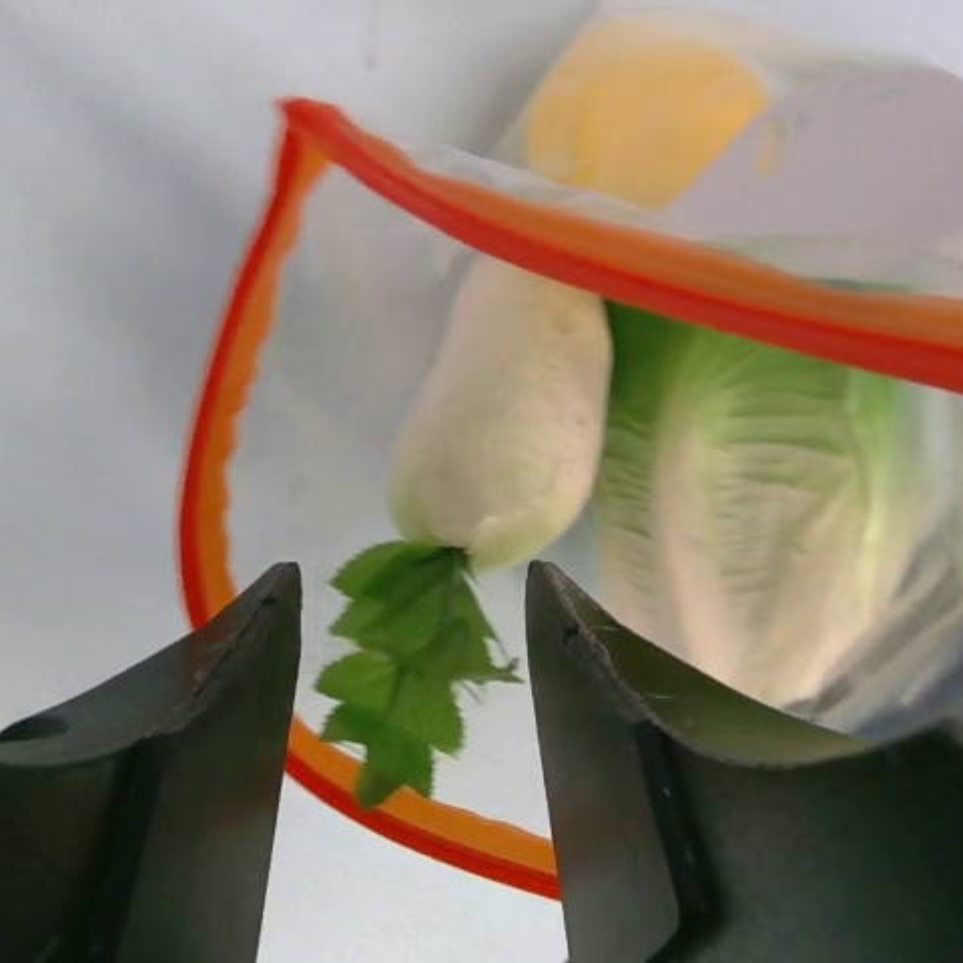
Please report the distance between the lens and the white radish seen at (506,412).
Options: 34.0 in | 7.4 in | 15.9 in
7.4 in
Before grasping the white radish seen at (506,412), should you move the gripper right?
Options: No | Yes
Yes
